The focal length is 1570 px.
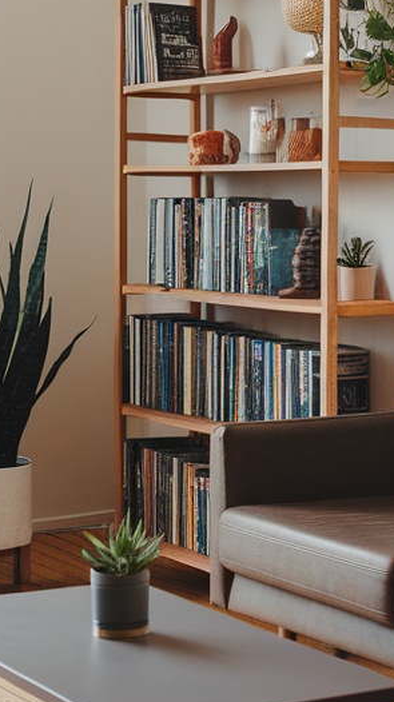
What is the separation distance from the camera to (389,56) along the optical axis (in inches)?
162

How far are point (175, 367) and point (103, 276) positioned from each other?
0.88 m

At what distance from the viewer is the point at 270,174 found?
4.89 m

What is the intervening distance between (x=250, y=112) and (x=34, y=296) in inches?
34.9

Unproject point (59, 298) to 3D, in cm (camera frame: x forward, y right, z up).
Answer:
(559, -49, 19)

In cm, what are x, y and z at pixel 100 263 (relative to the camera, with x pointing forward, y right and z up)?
(568, -35, 32)

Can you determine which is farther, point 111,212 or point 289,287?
point 111,212

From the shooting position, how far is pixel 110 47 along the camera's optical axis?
18.5ft

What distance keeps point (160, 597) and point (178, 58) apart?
7.58ft

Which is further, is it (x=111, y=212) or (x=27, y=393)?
(x=111, y=212)

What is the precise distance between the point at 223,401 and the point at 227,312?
0.62 meters

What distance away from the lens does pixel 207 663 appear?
2618 millimetres

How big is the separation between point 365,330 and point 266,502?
866 millimetres

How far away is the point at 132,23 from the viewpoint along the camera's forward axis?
16.5 ft

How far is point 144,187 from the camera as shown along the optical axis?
5.71 metres

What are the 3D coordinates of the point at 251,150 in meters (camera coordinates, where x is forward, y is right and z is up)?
(4.57, 0.16, 0.59)

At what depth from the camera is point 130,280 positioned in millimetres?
5837

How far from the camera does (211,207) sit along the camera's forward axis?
4729 mm

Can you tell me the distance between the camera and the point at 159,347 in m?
4.96

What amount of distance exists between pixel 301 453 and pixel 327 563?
20.8 inches
